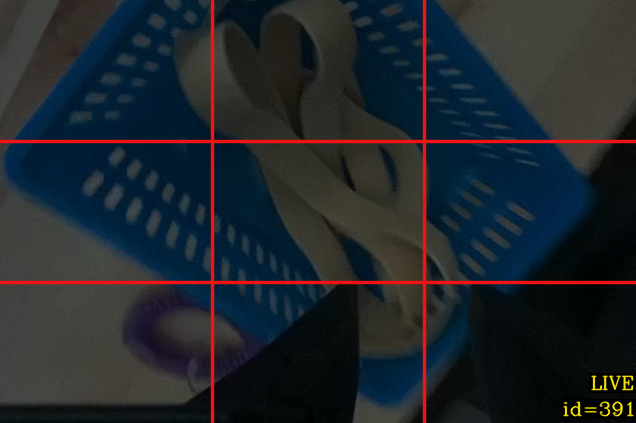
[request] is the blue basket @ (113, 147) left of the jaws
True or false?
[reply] true
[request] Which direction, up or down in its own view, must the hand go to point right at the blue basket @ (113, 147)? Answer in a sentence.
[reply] That's a move up.
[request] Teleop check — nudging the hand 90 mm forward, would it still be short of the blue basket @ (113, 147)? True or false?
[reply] false
